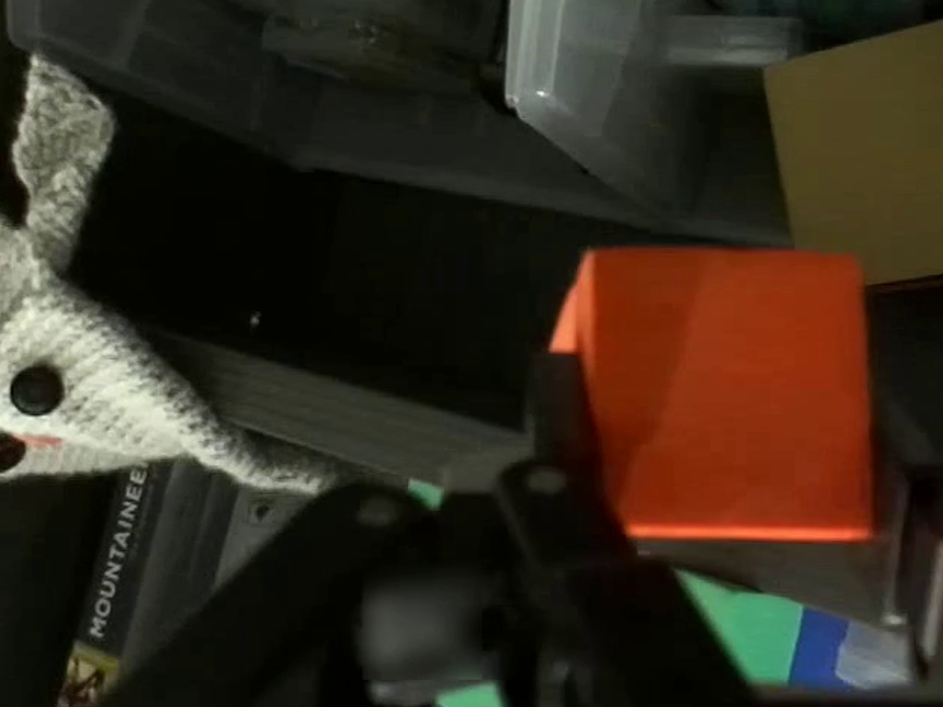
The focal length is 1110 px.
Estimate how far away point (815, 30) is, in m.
0.498
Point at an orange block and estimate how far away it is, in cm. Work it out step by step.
Location: (717, 333)
Edge pixels: (709, 249), (715, 538)
Size in pixels = √((715 - 709)² + (538 - 249)²) = 289 px
Real size ≈ 3.8 cm
Distance = focal length × real size / size in pixels = 1110 × 3.8 / 289 = 14.6 cm
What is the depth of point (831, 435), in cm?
14.5
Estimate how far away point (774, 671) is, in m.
0.320
